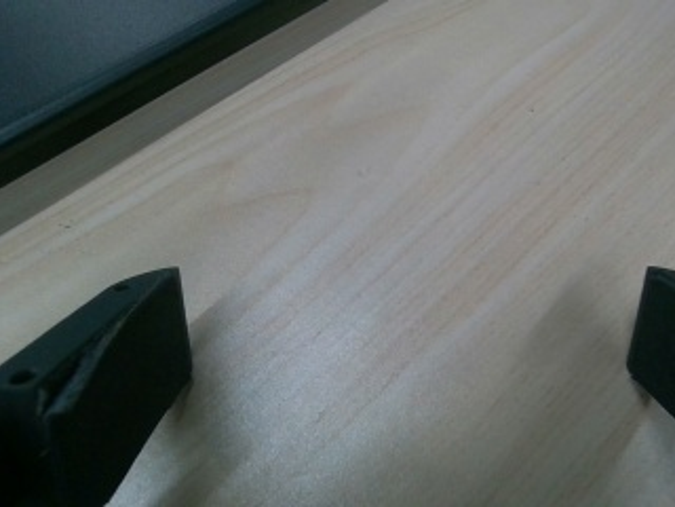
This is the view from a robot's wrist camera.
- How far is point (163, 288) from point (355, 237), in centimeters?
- Roughly 6 centimeters
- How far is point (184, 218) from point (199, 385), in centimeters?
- Roughly 5 centimeters
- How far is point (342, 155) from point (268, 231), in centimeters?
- Roughly 3 centimeters
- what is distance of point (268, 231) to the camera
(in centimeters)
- Roughly 13 centimeters
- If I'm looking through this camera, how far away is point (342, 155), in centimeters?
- Roughly 14 centimeters
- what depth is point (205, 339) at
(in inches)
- Roughly 4 inches
